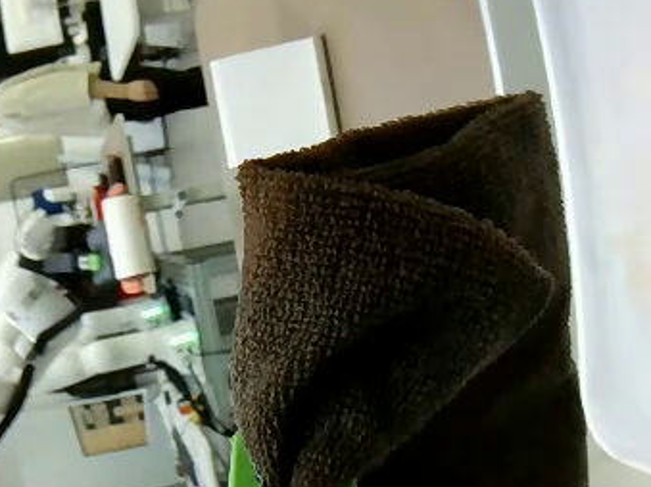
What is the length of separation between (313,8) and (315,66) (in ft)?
0.210

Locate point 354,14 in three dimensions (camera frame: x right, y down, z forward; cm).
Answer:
(2.6, -19.4, 57.4)

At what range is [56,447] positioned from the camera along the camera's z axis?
504.9cm

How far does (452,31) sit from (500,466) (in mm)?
364

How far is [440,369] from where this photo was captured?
122mm

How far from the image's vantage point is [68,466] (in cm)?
510.0

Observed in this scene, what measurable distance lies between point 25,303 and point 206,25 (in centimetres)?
51.6

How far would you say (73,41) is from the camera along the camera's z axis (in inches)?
181.70

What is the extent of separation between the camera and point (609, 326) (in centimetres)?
35.9

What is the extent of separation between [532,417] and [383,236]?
0.059m

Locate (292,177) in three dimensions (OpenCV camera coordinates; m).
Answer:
(-0.006, -0.011, 0.121)

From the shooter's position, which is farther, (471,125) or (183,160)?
(183,160)

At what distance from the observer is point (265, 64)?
0.649 meters

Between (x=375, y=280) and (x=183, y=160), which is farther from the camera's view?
(x=183, y=160)

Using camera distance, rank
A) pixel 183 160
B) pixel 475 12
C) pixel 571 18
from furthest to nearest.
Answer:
pixel 183 160
pixel 475 12
pixel 571 18

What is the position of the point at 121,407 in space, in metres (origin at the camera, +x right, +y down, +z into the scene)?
(-0.954, 0.776, 3.156)

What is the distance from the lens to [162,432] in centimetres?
334.6

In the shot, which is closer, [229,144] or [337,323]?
[337,323]

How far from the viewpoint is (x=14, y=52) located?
4.972 m

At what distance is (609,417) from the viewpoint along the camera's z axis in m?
0.367

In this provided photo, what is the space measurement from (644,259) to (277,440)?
27.0 cm

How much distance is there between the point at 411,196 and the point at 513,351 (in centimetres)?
4.5

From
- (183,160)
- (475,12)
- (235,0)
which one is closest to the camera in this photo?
(475,12)
